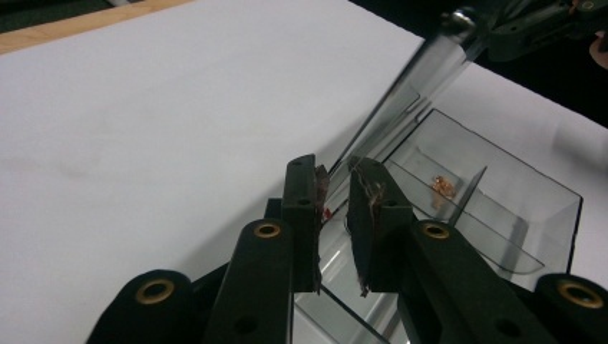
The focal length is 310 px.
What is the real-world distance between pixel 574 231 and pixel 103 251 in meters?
0.292

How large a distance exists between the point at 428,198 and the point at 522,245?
0.077 m

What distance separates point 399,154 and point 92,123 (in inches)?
9.85

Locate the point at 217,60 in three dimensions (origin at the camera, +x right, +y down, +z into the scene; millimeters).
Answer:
(-87, -113, 316)

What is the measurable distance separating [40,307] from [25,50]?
24.2cm

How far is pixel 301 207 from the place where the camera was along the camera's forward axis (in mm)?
78

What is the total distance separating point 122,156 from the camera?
0.223 metres

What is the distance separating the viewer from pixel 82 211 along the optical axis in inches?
7.57

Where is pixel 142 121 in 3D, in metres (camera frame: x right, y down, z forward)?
(-0.128, -0.040, 0.248)

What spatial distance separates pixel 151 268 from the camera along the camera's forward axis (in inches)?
7.01

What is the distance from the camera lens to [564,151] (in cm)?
32.8

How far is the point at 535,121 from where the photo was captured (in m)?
0.356

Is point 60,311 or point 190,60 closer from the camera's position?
point 60,311

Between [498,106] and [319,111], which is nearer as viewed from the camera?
[319,111]

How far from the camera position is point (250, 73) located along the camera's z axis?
31.2 cm

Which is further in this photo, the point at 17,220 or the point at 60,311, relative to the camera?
the point at 17,220

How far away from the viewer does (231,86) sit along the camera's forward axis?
0.966 ft

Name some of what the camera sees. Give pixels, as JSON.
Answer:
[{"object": "lid", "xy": [422, 79]}]
